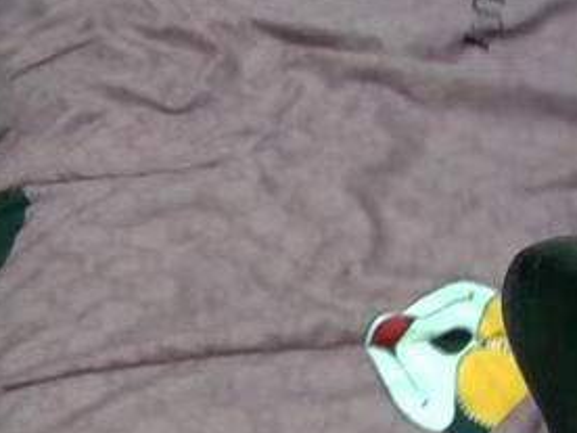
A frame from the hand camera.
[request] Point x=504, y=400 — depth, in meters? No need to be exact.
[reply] 0.40m.
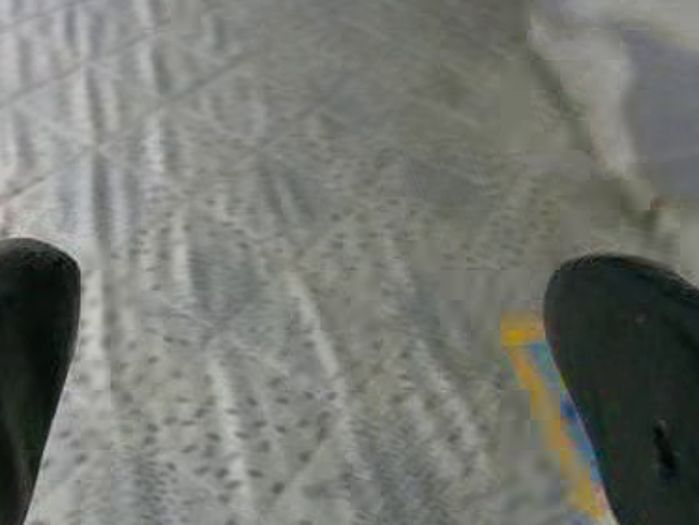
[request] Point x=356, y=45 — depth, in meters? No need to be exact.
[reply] 0.84m.
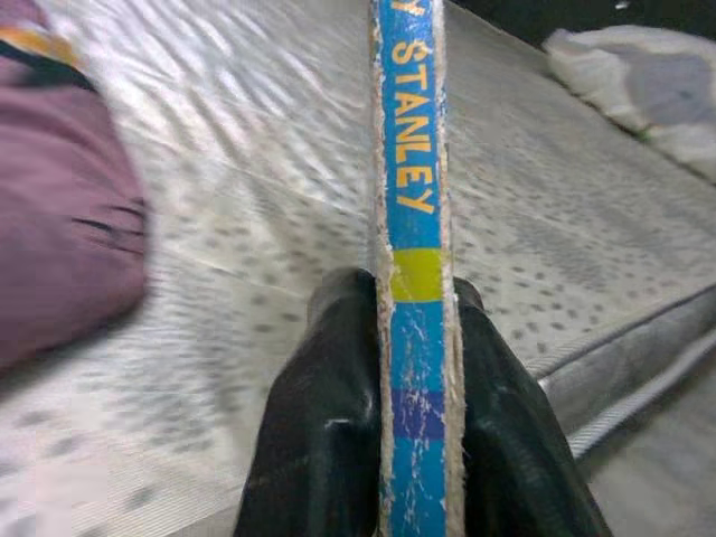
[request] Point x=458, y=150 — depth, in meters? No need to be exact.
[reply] 0.47m.
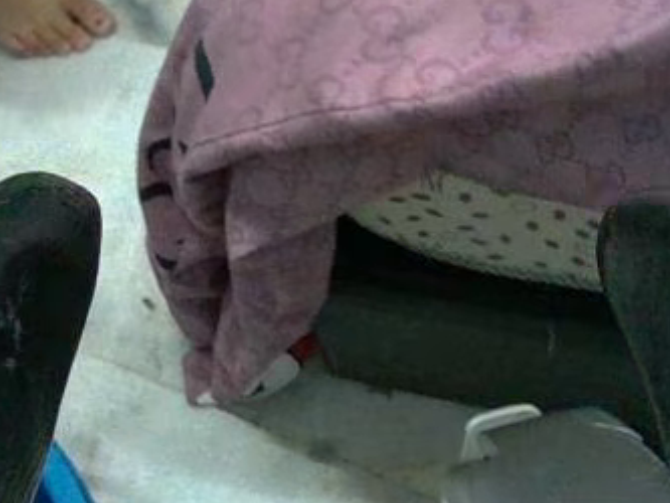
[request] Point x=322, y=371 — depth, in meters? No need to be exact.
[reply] 0.63m.
